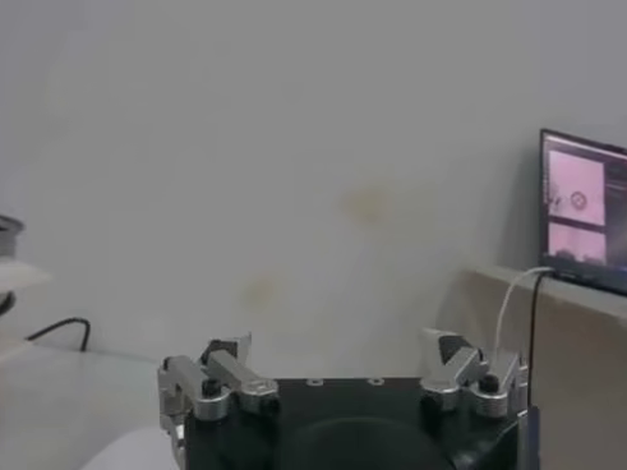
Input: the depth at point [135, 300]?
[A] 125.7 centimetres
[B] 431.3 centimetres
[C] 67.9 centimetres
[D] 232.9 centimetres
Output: C
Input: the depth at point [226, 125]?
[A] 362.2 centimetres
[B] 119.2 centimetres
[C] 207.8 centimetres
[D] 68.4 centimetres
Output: D
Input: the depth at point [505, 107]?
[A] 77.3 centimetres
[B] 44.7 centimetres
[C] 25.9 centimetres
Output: A
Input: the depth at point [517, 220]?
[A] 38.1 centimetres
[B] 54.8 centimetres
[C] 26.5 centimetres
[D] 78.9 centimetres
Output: D
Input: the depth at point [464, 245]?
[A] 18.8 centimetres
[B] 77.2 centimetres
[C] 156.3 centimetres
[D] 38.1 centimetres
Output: B
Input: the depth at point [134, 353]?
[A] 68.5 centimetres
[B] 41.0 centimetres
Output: A
